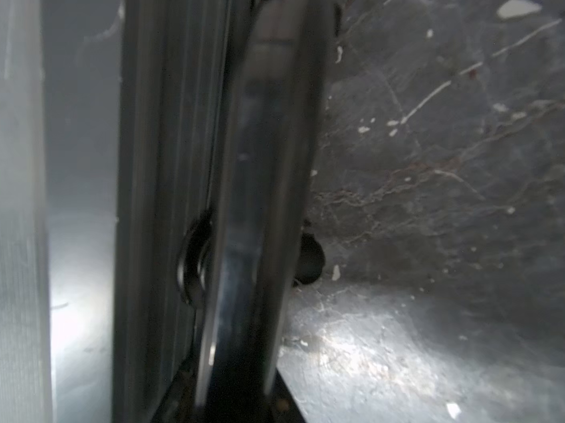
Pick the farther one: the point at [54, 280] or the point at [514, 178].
the point at [514, 178]

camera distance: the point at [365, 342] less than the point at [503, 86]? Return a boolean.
false

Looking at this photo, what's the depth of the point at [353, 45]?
12.2 cm

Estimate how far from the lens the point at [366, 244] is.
12.6 cm

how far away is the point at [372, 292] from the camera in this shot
12.7 cm

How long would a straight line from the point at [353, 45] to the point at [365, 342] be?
12.0 cm

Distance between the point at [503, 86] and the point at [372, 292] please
8.1 cm

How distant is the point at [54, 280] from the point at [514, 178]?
14.0 cm

